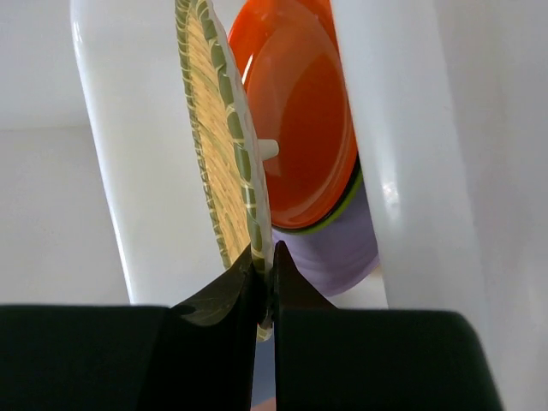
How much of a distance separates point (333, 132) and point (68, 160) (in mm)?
683

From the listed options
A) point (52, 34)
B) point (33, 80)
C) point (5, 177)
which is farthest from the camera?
point (5, 177)

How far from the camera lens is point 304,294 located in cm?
8.6

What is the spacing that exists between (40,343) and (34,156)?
0.790 m

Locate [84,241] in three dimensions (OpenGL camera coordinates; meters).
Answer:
(-0.417, -0.082, -0.705)

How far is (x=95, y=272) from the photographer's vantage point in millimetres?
715

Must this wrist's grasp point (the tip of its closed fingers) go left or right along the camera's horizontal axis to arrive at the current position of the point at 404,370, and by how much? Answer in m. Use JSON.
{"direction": "right", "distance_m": 0.017}

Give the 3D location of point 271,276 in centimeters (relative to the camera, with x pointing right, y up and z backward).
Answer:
(-0.3, -2.3, -10.8)

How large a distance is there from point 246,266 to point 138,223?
0.218m

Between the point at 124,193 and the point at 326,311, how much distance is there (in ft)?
0.965

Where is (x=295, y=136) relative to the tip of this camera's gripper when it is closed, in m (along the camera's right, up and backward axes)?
(0.015, 0.064, -0.077)

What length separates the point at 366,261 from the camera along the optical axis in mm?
205

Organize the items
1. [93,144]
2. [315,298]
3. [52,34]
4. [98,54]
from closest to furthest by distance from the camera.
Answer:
[315,298]
[98,54]
[52,34]
[93,144]

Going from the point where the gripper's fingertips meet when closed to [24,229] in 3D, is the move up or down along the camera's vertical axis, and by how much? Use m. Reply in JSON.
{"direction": "down", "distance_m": 0.031}

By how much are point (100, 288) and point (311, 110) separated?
69.5 centimetres

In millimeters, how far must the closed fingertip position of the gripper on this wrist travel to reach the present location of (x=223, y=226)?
89

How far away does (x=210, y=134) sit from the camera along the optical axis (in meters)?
0.217

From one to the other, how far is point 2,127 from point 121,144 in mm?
500

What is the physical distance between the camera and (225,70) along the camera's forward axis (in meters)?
0.120

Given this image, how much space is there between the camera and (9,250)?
0.633 m

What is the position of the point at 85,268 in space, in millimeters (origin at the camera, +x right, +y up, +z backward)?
(-415, -138, -704)

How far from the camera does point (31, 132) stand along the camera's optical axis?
2.154ft

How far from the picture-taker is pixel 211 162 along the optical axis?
229mm

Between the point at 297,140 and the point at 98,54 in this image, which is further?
the point at 98,54

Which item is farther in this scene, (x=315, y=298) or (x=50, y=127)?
(x=50, y=127)

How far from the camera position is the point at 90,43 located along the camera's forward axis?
283mm

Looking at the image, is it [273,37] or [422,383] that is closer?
[422,383]
